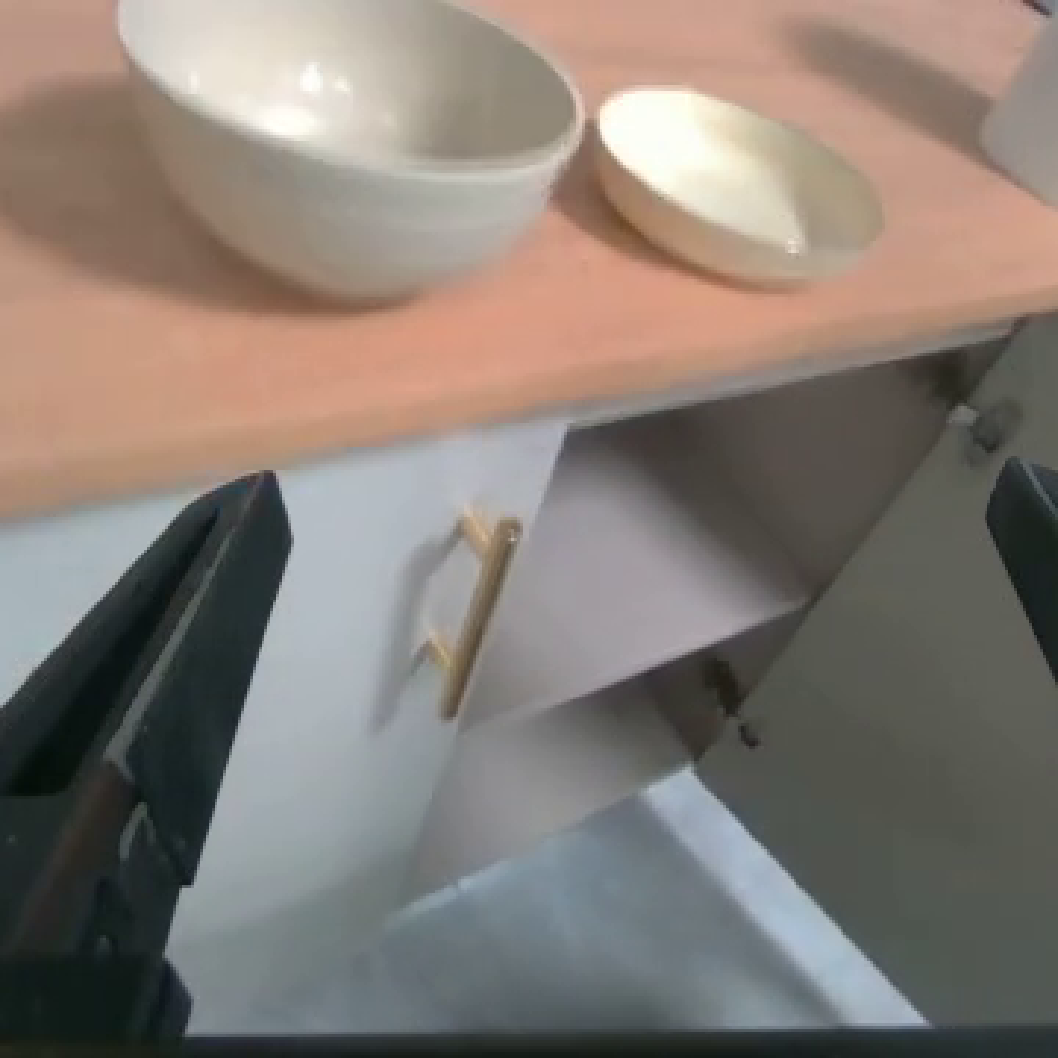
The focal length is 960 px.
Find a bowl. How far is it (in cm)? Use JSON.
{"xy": [742, 195], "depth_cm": 46.2}
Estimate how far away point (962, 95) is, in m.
0.728
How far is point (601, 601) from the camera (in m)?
0.744
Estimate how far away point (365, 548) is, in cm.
35.7
